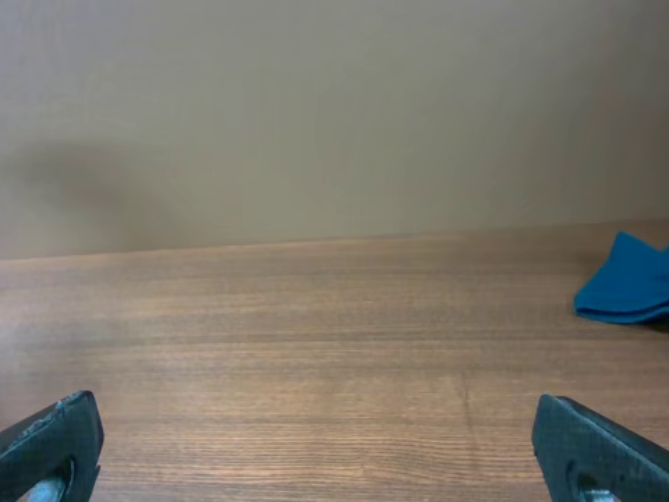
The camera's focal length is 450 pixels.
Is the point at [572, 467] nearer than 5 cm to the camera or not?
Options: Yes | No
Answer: No
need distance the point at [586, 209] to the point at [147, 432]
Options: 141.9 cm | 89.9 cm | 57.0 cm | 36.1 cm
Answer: 57.0 cm
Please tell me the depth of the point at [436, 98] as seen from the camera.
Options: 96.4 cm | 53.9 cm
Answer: 53.9 cm
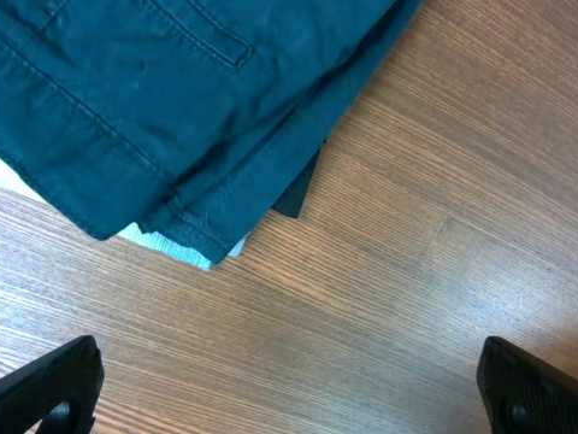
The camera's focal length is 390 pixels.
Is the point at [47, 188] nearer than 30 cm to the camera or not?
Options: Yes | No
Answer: Yes
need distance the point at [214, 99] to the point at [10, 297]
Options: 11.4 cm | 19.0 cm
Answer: 19.0 cm
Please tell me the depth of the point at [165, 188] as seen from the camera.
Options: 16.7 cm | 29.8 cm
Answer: 16.7 cm
